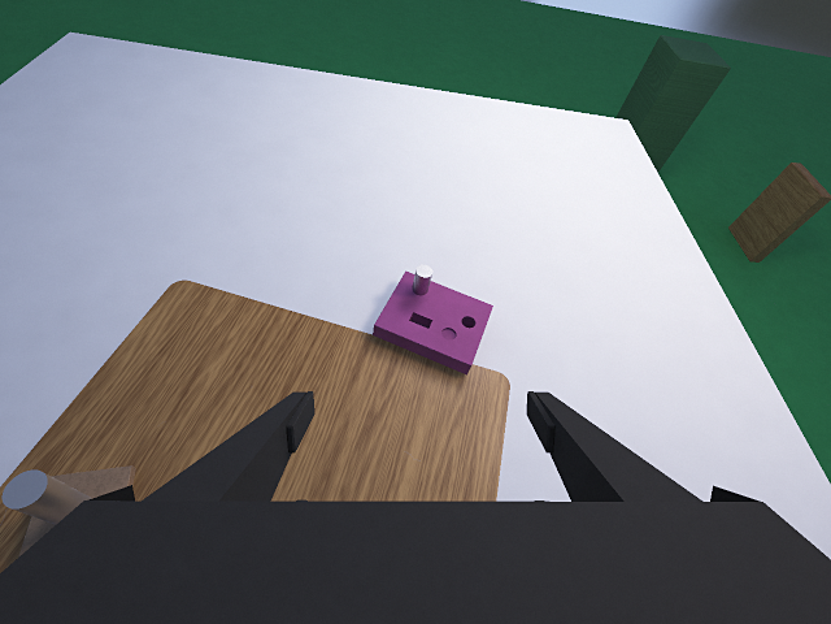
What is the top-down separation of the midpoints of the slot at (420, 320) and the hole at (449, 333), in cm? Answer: 3 centimetres
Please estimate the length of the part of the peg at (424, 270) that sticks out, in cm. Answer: 3 centimetres
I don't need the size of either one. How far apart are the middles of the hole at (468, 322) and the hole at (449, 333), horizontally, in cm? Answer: 3 centimetres
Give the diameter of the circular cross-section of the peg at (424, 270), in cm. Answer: 2 centimetres
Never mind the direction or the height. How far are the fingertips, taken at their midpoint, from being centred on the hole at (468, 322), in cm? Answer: 23 centimetres
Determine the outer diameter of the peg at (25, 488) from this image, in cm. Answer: 2 centimetres
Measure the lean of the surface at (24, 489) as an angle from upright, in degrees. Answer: 90 deg
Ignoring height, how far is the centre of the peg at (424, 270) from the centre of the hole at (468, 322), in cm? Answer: 7 centimetres
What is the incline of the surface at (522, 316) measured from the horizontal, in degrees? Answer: 0 deg
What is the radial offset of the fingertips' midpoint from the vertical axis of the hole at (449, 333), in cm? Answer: 21 centimetres
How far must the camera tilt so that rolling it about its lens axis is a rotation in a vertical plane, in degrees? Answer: 52 deg
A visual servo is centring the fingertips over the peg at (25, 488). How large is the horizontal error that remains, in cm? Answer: 22 centimetres
